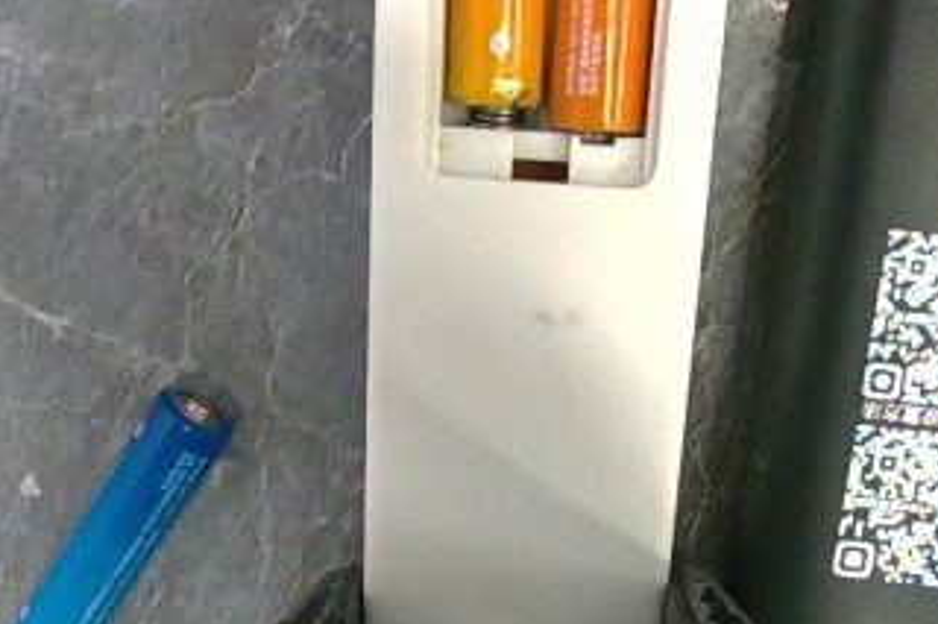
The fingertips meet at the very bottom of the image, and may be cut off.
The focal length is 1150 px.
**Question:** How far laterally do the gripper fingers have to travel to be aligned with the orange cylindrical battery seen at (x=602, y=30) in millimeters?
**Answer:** Just about 10 mm right.

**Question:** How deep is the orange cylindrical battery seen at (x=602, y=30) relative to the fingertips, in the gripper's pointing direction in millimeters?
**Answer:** 25 mm from the fingertips.

